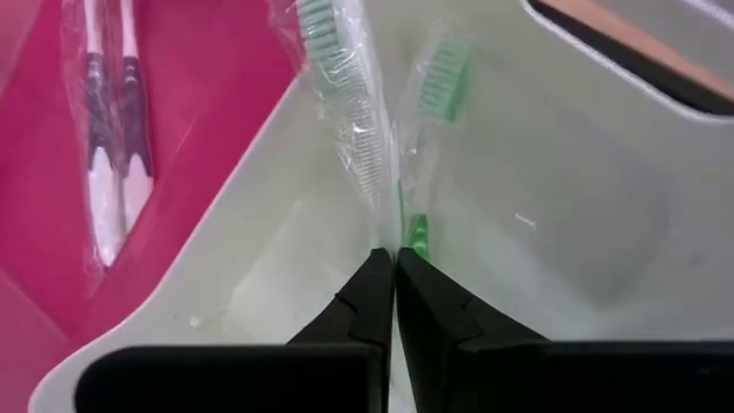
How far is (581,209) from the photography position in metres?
0.139

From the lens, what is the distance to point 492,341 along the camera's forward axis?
59 millimetres

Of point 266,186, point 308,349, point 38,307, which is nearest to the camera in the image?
point 308,349

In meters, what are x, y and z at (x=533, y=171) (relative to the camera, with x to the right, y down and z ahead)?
(0.063, -0.013, 0.144)

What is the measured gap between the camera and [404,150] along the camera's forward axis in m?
0.155

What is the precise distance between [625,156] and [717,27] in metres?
0.050

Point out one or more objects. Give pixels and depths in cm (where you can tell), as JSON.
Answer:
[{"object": "green toothbrush", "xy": [357, 127]}, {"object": "white bin", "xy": [552, 231], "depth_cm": 14.3}]

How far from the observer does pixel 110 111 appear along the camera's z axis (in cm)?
18.9

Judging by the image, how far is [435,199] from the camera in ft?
0.508

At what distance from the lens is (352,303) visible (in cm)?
7.2

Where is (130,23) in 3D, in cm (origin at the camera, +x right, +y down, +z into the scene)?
(-11.7, -9.0, 18.5)

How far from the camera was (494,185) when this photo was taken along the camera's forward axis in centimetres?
14.9

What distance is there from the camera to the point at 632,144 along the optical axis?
5.29 inches

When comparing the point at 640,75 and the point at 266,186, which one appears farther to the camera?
the point at 266,186

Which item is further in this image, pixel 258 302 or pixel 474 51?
pixel 258 302

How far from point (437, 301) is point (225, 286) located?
136 mm

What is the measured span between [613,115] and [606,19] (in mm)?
34

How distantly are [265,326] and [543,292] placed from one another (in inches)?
4.75
